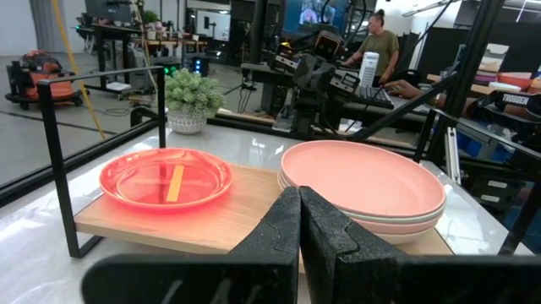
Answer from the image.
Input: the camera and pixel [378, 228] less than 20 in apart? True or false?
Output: True
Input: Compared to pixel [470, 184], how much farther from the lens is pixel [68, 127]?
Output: 78.8 in
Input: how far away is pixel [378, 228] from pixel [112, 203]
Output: 11.1 in
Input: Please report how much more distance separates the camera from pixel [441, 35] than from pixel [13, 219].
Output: 88.6 in
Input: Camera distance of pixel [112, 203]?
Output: 11.8 in
